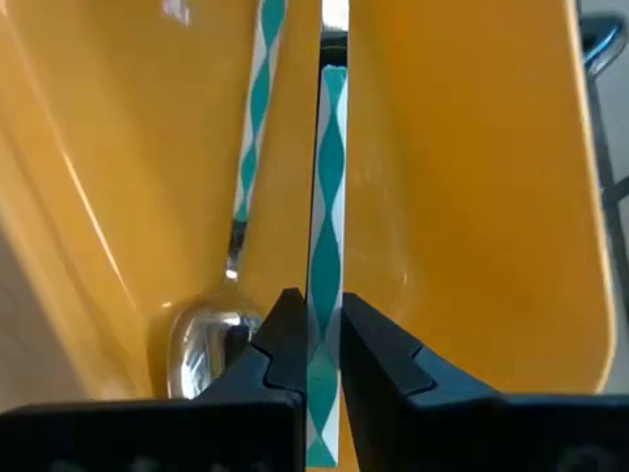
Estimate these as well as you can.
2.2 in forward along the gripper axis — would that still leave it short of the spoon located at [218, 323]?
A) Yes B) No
B
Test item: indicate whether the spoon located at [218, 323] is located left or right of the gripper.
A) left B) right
A
